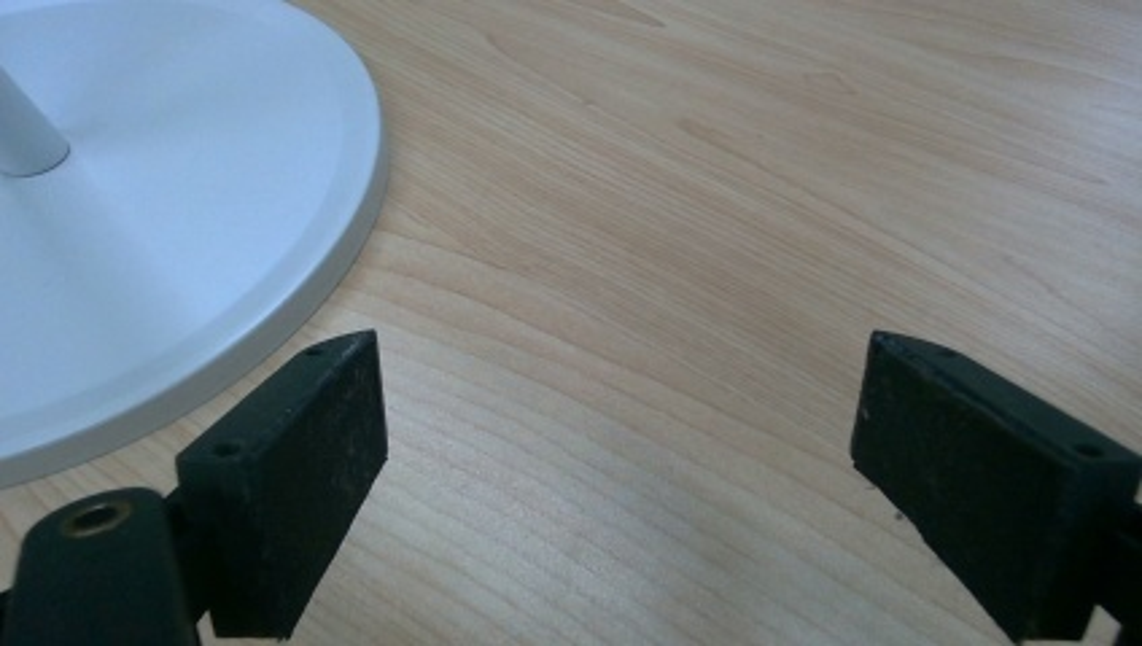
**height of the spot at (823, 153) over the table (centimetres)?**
0.0 centimetres

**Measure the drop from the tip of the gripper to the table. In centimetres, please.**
4.5 centimetres

